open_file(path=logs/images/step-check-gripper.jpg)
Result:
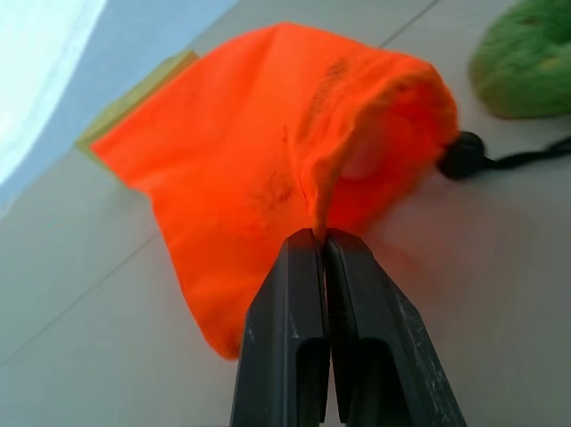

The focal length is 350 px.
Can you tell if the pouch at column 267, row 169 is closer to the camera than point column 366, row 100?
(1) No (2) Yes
1
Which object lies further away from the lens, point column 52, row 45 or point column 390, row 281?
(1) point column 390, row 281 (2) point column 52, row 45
2
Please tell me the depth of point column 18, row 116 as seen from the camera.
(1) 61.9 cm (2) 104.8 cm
1
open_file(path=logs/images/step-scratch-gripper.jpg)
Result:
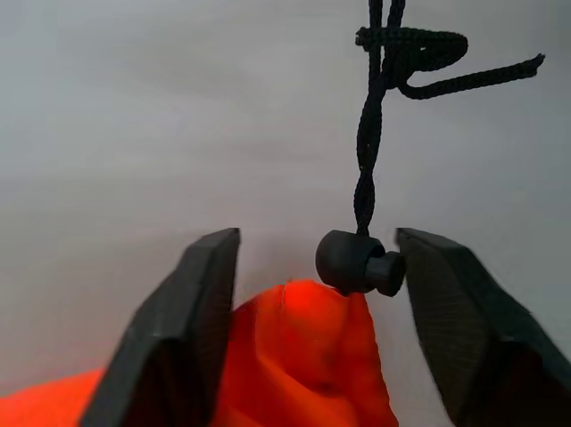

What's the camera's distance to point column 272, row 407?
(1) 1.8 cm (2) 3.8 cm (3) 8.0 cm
3
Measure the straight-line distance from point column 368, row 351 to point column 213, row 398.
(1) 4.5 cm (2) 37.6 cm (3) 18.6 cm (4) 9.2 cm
1
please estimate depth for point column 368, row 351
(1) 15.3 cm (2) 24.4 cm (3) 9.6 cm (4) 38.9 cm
3
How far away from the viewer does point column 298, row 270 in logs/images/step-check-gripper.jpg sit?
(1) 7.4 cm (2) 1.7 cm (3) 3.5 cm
1
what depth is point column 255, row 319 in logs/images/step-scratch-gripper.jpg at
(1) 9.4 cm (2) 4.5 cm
1
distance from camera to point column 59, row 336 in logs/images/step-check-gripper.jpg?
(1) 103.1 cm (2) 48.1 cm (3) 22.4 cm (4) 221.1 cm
3
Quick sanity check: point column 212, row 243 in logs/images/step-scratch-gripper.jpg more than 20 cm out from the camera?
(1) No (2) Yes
1
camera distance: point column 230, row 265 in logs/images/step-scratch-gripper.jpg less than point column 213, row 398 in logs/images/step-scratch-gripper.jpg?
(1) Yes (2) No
2
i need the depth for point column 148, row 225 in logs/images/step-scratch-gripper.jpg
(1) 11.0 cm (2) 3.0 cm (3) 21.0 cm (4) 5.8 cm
1
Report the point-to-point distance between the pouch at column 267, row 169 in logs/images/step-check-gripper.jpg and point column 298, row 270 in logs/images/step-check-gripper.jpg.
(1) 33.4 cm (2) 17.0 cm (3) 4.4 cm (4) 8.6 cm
4
